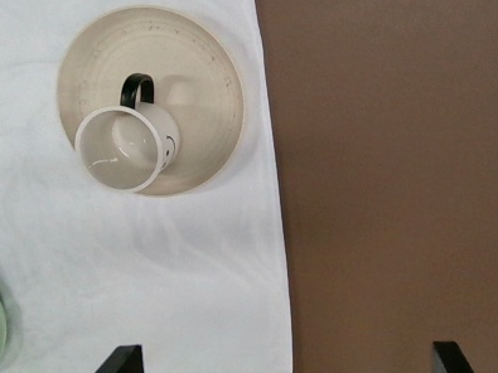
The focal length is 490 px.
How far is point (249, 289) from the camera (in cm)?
65.3
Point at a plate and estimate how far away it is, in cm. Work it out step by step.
Location: (154, 40)
Edges: (73, 41), (232, 152)
Size in pixels = sqrt((232 - 73)^2 + (152 - 41)^2) = 194 px
True size ≈ 22.8 cm
Distance from the camera = focal length * true size / size in pixels = 490 * 22.8 / 194 = 57.6 cm
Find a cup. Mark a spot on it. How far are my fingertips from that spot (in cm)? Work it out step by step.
Where the fingertips would meet: pixel (288, 352), depth ≈ 16.4 cm
Cup: pixel (125, 141), depth ≈ 60.3 cm
Forward = object depth - fingertip depth = 60.3 - 16.4 = 43.9 cm
Right of the fingertips ≈ -23.1 cm
Down from the fingertips ≈ -10.1 cm
Straight-line distance = sqrt(forward^2 + right^2 + down^2) = sqrt(43.9^2 + (-23.1)^2 + (-10.1)^2) = 50.6 cm
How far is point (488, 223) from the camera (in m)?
0.63
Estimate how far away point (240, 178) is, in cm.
61.7
